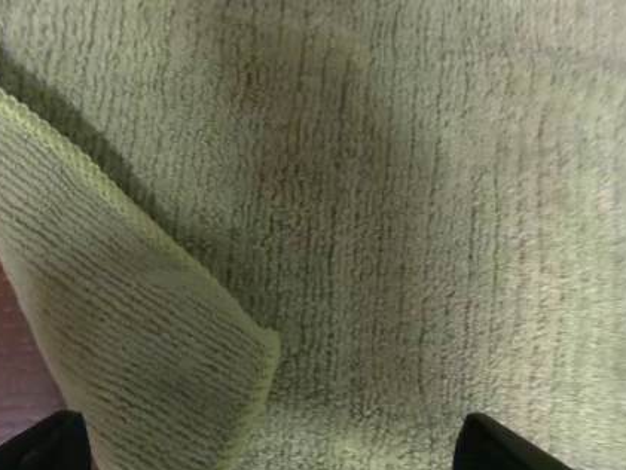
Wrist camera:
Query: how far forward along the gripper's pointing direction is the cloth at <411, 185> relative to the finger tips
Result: Roughly 7.7 cm
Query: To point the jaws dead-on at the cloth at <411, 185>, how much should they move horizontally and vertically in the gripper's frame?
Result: 4.5 cm right, 2.9 cm up
